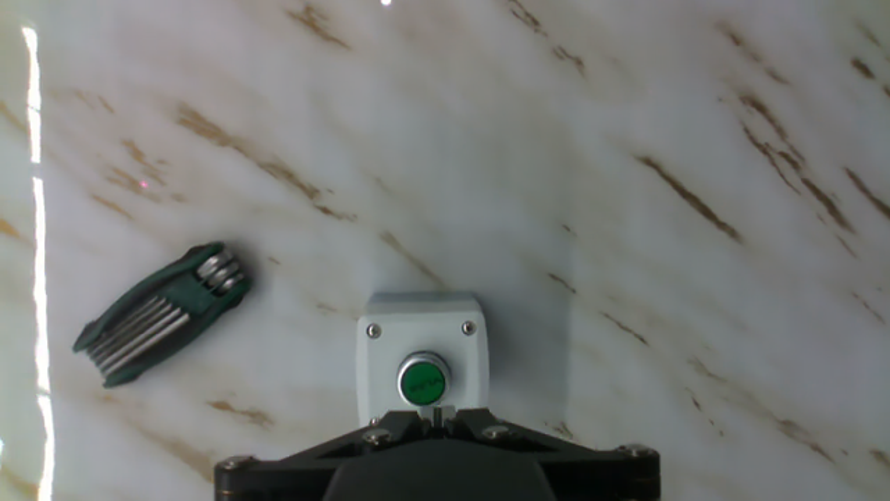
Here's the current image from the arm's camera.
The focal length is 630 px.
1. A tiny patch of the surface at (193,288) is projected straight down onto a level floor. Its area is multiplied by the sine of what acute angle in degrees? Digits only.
88
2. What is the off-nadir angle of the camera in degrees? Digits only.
6
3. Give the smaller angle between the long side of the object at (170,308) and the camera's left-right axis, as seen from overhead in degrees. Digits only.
34
